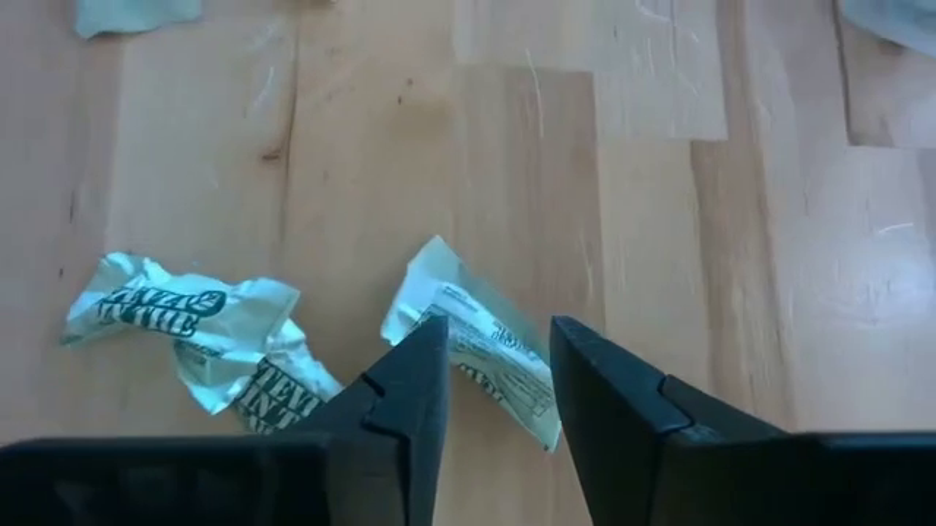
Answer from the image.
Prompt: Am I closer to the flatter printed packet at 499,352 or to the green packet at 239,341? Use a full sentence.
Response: Of the flatter printed packet at 499,352 and the green packet at 239,341, the one closer to the gripper's fingertips is the flatter printed packet.

